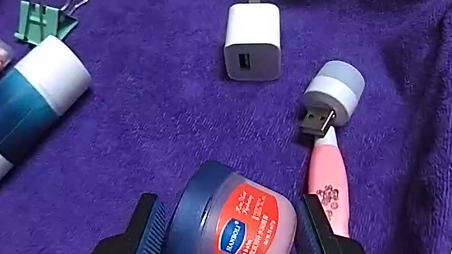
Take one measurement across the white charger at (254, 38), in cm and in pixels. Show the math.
True span ≈ 2.4 cm
Endpoints: (226, 38), (280, 38)
Apparent span = 280 - 226 = 54 px
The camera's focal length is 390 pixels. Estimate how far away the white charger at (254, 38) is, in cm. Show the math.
Distance from the camera = focal length * true span / apparent span = 390 * 2.4 / 54 = 17.3 cm
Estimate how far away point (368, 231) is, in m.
0.144
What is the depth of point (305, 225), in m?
0.099
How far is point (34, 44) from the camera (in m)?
0.228
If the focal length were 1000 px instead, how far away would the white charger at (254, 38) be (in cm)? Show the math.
Distance from the camera = focal length * true span / apparent span = 1000 * 2.4 / 54 = 44.4 cm
